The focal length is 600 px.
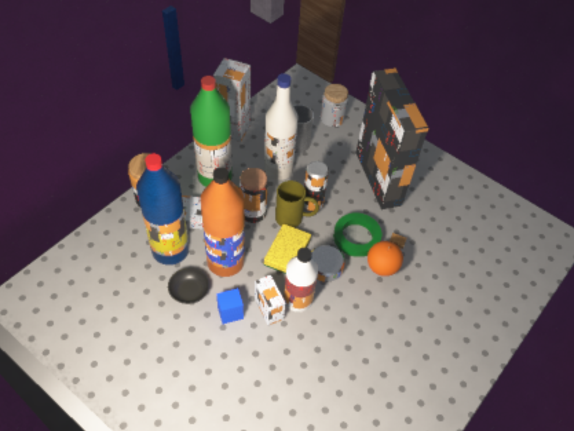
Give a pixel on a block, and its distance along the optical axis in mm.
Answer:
(230, 306), 1265 mm

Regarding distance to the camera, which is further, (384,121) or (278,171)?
(278,171)

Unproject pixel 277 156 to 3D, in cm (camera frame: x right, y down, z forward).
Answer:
(-2.4, -14.6, 149.6)

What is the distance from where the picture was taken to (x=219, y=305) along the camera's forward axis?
126.8 centimetres

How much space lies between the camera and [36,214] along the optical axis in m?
2.575

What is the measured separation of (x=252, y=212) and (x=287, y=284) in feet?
0.774

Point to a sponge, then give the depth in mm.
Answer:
(285, 247), 1409 mm

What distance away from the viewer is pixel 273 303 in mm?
1258

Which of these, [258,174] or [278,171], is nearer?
[258,174]

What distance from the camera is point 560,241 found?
1495mm

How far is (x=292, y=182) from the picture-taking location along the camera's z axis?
56.51 inches

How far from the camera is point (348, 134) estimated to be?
1680 mm

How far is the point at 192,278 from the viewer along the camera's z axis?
1.369 metres

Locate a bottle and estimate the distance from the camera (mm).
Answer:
(211, 131), 1376 mm

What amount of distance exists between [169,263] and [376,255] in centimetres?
47.4

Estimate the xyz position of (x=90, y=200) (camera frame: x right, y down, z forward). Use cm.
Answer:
(-85.3, -6.5, 263.4)

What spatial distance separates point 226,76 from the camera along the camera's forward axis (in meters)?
1.484

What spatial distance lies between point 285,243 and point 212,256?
18.5 centimetres

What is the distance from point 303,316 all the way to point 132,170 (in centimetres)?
51.3
